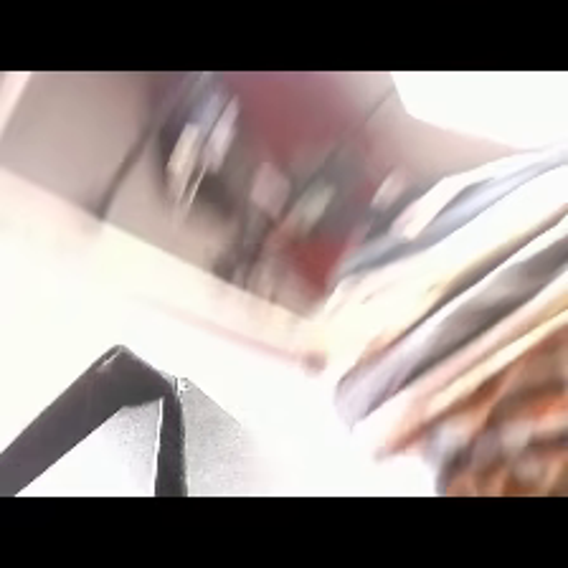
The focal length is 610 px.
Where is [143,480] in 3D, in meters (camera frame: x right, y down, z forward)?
(-0.022, 0.034, 0.109)

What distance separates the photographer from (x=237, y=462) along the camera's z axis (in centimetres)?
11.1

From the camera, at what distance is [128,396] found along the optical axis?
140mm

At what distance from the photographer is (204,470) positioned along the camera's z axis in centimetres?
11.1

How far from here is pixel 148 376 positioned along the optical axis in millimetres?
144

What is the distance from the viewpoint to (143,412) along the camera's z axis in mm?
135

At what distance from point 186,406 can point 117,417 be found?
0.02 meters

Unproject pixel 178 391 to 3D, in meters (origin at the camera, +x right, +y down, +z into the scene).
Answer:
(-0.021, 0.024, 0.149)

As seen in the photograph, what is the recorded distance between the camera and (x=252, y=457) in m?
0.11

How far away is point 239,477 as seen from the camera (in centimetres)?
10.5

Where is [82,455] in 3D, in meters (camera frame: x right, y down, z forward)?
(-0.033, 0.030, 0.112)

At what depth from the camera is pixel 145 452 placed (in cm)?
11.7

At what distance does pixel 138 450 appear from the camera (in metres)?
0.12
